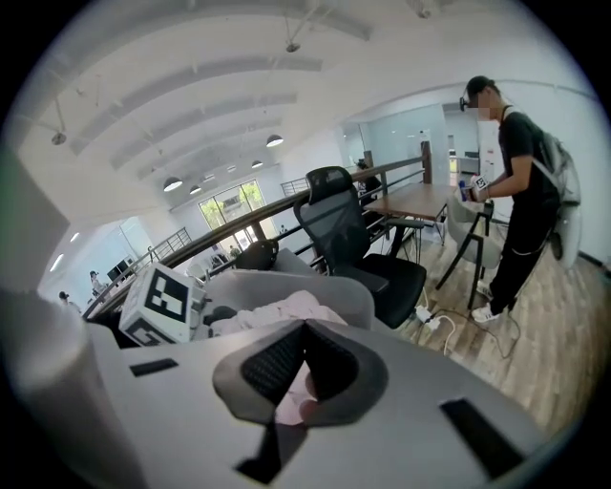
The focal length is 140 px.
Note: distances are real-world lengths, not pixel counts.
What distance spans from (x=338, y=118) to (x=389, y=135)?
6.030 feet

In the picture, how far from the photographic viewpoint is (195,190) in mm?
4737

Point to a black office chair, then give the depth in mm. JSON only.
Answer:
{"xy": [348, 238], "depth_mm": 914}

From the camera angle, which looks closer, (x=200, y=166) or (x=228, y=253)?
(x=200, y=166)

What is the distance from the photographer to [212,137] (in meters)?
3.309

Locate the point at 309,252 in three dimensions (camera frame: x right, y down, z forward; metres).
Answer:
(0.053, 0.129, 2.942)

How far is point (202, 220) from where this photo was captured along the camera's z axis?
18.517ft

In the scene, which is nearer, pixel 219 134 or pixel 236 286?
pixel 236 286

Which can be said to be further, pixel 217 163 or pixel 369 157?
pixel 217 163

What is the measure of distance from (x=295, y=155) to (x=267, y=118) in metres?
1.677

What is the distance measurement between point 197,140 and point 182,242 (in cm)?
402.3

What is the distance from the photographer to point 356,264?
101.2cm

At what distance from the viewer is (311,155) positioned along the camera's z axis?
14.576 feet

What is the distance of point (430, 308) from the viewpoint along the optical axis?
914 millimetres

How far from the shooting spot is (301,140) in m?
4.323

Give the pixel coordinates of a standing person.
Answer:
[525,192]

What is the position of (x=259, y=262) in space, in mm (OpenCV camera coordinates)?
(-261, 86, 758)

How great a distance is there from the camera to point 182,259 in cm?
68.9

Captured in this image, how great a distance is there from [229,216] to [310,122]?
5067 mm
